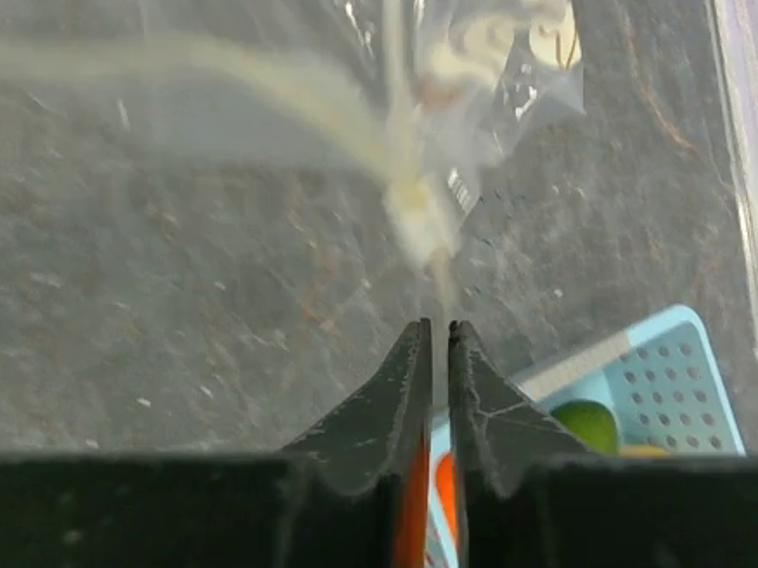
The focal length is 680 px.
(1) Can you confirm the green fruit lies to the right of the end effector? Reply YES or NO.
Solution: YES
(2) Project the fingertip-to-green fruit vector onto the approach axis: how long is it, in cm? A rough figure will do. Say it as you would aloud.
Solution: nine centimetres
